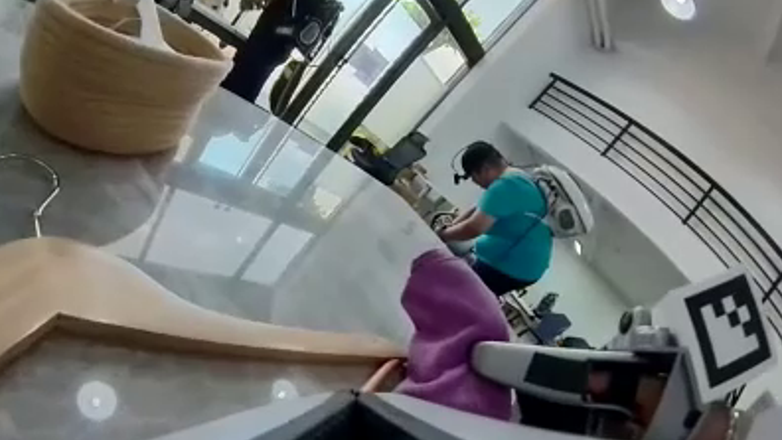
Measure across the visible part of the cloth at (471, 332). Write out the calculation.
Actual size ≈ 7.6 cm
Edge pixels: (413, 329), (512, 335)
Size in pixels = √((512 - 413)² + (335 - 329)²) = 99 px
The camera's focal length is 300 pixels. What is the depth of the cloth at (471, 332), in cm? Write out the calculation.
Depth = focal length × actual size / size in pixels = 300 × 7.6 / 99 = 23.0 cm
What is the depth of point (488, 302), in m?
0.210
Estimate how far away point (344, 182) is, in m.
0.626
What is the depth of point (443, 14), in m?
3.128
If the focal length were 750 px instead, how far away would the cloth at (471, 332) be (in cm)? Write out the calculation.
Depth = focal length × actual size / size in pixels = 750 × 7.6 / 99 = 57.6 cm
